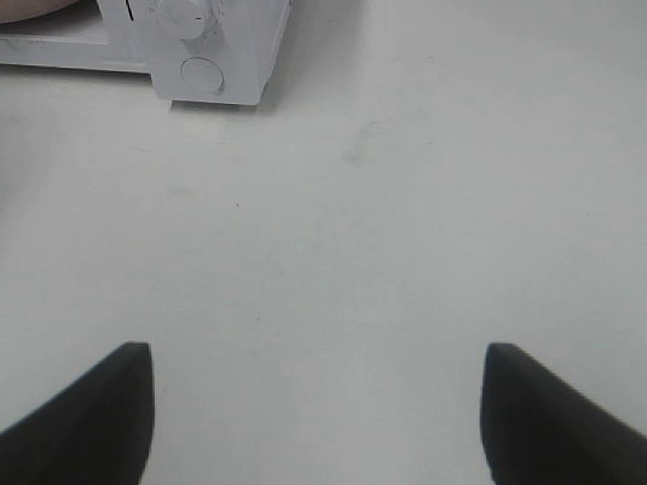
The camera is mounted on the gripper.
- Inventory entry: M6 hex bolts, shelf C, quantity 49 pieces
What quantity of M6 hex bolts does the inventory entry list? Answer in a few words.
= 49 pieces
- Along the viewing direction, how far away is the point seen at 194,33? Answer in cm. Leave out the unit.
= 44.9
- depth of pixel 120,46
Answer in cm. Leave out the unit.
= 48.5
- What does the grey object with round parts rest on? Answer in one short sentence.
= It rests on a pale, smooth surface.
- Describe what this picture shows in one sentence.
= A mostly empty pale surface is seen between two dark gripper fingers, with part of a grey object with round features at the top left.
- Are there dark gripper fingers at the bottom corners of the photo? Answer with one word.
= Yes
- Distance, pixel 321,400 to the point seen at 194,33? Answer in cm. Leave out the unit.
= 28.1
